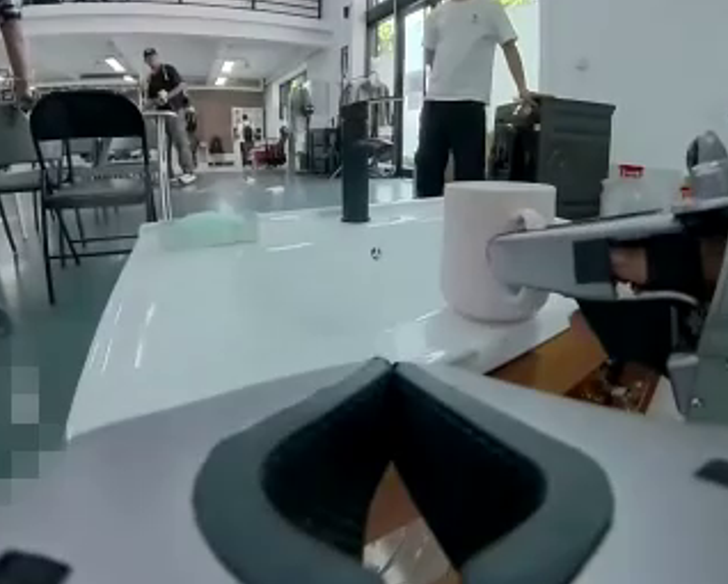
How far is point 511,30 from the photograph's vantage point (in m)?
1.32

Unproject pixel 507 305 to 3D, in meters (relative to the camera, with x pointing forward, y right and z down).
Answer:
(0.213, 0.090, 0.011)

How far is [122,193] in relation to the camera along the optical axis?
114.2cm

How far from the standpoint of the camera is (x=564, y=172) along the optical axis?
59.39 inches

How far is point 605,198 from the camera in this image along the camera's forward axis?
1365mm

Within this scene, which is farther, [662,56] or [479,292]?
[662,56]

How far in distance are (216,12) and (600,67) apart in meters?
5.17

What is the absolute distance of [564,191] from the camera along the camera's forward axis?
5.079 ft

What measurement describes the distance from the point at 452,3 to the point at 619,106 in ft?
4.32

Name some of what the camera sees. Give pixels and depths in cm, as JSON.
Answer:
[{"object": "mug", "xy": [472, 239], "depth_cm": 20.9}]

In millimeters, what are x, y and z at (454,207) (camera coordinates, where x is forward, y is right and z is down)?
(214, 59, -54)

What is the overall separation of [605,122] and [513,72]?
575 mm

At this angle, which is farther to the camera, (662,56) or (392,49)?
(392,49)

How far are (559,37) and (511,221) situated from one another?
9.029 ft

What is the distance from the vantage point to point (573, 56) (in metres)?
1.80

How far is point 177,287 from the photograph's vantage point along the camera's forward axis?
27.3cm

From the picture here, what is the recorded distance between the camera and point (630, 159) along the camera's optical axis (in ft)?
5.72
